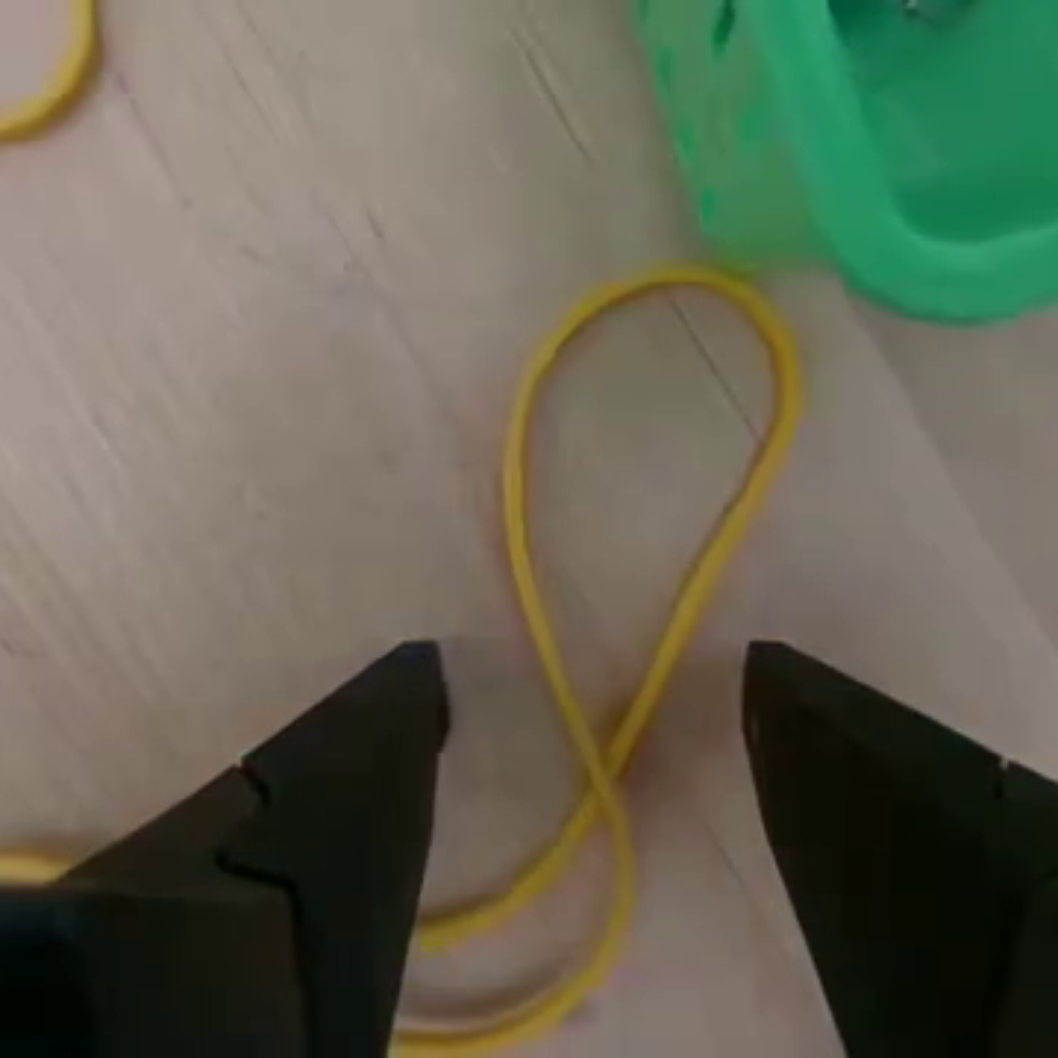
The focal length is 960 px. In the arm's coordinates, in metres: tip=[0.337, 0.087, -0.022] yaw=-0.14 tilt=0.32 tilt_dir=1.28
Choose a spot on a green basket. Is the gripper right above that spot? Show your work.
Green basket: pixel (988, 148)
Where the gripper would land: (602, 684)
Error right in the picture ≈ 0.039 m
Error up in the picture ≈ 0.059 m
Picture right, in the arm's axes = (cos(yaw), sin(yaw)) = (cos(-0.14), sin(-0.14)) = (0.990, -0.140)
Picture up, in the arm's axes = (-sin(yaw), cos(yaw)) = (0.140, 0.990)
Move = error right × picture right + error up × picture up = 0.039 × (0.990, -0.140) + 0.059 × (0.140, 0.990) = (0.047, 0.053) m
Target = tip + move = (0.337, 0.087) + (0.047, 0.053) = (0.384, 0.140) m
Distance to move = √(0.047² + 0.053²) = 0.071 m
Lined up (within 0.02 m)? 0.071 ≥ 0.02, so no
